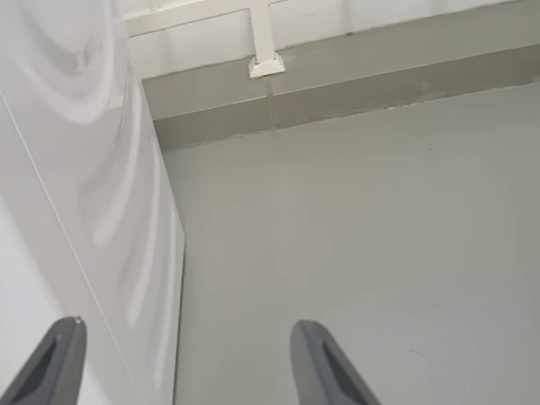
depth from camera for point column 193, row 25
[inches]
Roughly 42.1 inches.
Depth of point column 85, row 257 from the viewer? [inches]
It's roughly 14.1 inches from the lens.
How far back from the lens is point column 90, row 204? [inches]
Estimated at 15.4 inches.
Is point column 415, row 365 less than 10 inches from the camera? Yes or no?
No
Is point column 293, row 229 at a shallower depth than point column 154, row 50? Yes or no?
Yes
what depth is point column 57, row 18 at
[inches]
Looks like 14.9 inches.
